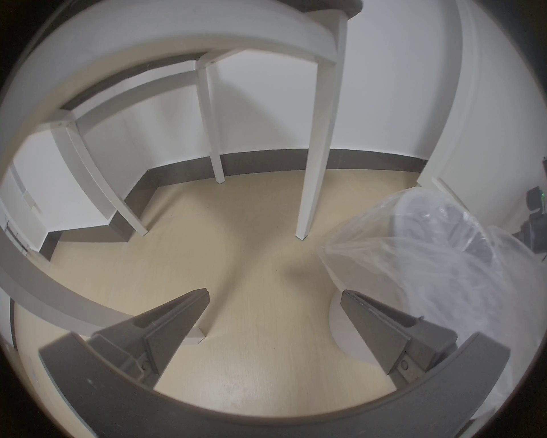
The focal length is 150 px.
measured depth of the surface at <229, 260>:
13.5 in
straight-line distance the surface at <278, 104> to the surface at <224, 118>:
7.1 in
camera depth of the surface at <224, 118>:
16.0 in
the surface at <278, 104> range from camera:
15.5 in
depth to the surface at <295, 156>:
21.1 in
